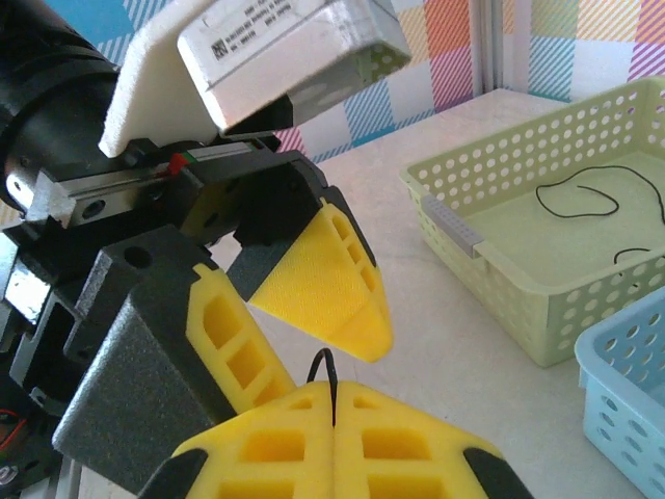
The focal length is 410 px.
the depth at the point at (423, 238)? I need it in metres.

Approximately 0.427 m

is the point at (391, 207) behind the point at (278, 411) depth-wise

Yes

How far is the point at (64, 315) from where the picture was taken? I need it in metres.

Approximately 0.097 m

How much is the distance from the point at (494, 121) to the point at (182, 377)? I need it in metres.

Approximately 0.647 m

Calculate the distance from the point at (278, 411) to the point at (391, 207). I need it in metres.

Approximately 0.437 m

